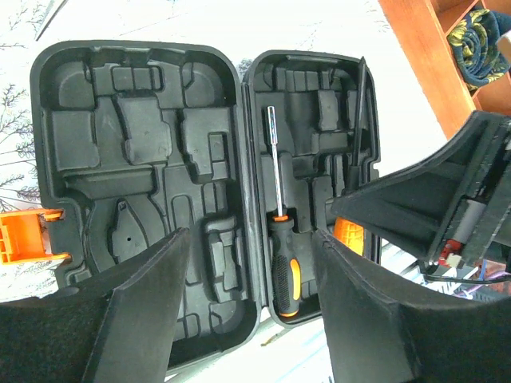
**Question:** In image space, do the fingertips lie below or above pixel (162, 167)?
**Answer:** below

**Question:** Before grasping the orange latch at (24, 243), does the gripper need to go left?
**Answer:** yes

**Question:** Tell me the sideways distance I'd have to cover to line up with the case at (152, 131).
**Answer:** 7.4cm left

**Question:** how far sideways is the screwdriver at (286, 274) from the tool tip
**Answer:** 3.0cm right

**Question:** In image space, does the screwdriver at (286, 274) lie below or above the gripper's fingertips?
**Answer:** below

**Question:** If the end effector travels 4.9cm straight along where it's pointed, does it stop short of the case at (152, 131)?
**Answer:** yes

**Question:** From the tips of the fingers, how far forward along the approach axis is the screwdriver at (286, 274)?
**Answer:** about 4.6cm

